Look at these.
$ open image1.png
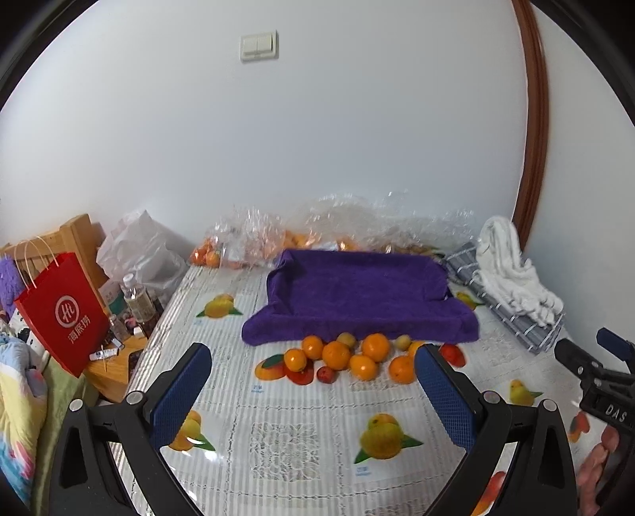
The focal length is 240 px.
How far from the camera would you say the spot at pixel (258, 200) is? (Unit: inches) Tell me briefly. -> 23.1 in, roughly.
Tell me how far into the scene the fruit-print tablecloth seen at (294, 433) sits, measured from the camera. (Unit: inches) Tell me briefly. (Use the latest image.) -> Maybe 9.6 in.
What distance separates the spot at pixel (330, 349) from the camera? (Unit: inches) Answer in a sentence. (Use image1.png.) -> The spot at pixel (330, 349) sits about 12.4 in away.
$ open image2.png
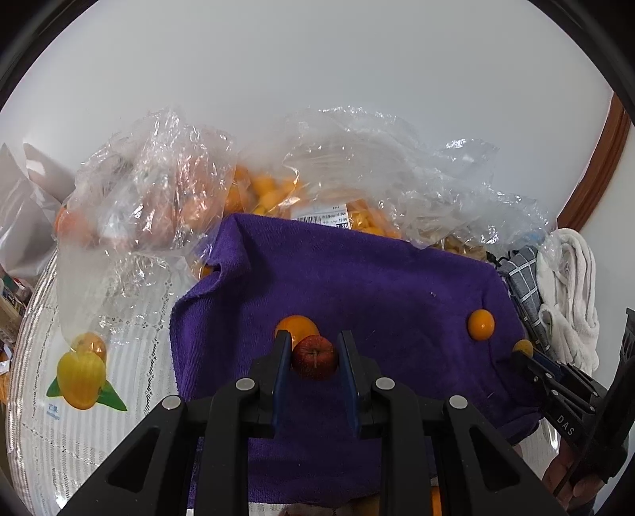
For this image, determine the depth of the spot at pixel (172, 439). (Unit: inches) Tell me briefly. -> Looks like 1.9 in.
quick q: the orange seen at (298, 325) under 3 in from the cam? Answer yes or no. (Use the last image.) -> No
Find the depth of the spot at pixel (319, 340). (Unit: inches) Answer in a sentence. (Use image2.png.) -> Its depth is about 4.3 in.
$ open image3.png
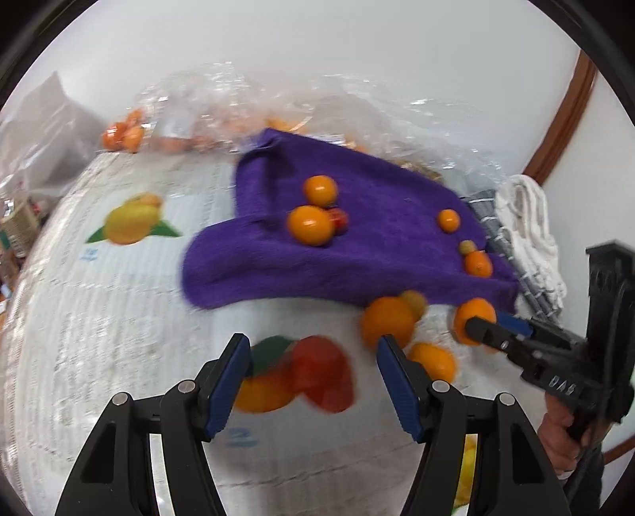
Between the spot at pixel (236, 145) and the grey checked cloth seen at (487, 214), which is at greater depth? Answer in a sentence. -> I'd go with the grey checked cloth seen at (487, 214).
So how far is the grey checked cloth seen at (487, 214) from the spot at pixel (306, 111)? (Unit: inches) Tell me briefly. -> Straight line: 14.5 in.
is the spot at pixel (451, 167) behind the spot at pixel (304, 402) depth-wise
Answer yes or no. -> Yes
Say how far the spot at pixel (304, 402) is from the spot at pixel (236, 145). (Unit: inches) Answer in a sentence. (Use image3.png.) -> I get 10.0 in.
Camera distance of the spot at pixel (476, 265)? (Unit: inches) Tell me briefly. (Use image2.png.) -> About 10.1 in.
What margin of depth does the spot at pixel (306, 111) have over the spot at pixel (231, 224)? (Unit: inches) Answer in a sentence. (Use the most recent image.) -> The gap is 5.2 in.
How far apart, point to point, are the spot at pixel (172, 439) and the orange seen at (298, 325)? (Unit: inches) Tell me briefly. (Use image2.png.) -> Close to 4.4 in.
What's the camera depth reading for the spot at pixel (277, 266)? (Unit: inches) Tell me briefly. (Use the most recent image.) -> Around 5.8 in.
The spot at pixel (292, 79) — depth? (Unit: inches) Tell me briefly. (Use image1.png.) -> 16.6 in from the camera.
